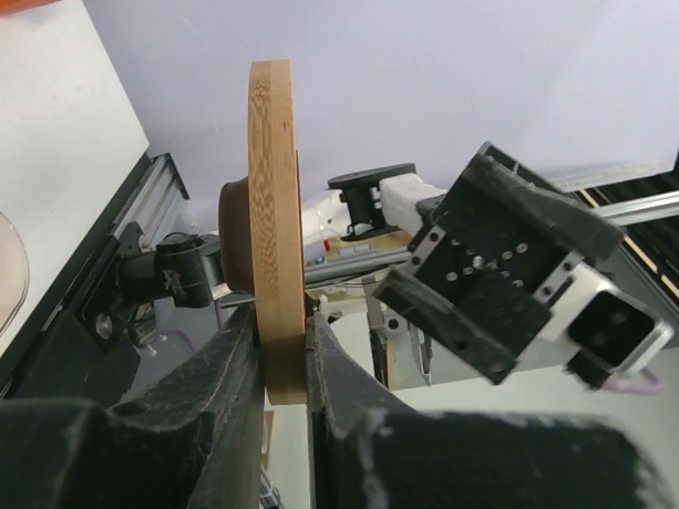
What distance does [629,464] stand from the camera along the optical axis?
1.30 inches

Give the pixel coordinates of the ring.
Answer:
(274,215)

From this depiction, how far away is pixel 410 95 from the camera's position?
833 mm

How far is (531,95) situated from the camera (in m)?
0.865

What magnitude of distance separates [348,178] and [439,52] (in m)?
0.286

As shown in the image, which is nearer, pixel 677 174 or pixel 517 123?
pixel 517 123

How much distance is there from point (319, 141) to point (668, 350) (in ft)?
9.269

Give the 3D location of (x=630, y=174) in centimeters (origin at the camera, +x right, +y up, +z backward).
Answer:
(57.2, 15.8, -99.3)

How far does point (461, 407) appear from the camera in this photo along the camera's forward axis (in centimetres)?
282.3

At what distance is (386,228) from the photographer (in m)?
0.697

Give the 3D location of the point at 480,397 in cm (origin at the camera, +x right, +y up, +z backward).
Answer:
(81.1, -83.5, -284.1)

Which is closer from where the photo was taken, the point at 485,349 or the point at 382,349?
the point at 485,349

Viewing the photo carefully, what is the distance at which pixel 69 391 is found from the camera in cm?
45.6

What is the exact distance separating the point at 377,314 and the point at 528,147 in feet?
1.444

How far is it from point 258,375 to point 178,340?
658 millimetres

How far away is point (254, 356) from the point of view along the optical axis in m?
0.109

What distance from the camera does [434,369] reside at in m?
3.063
